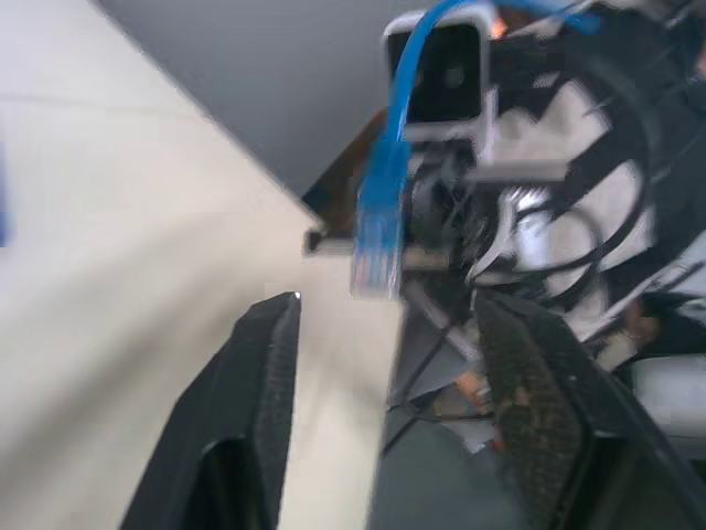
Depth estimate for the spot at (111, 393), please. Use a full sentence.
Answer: The spot at (111, 393) appears at a camera distance of 8.5 in.
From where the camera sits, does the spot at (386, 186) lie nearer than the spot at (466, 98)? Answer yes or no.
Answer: Yes.
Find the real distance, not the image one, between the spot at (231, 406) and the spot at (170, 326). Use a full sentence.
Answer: The distance of the spot at (231, 406) from the spot at (170, 326) is about 9.2 in.
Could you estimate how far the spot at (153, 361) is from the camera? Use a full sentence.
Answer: The spot at (153, 361) sits 9.7 in from the camera.
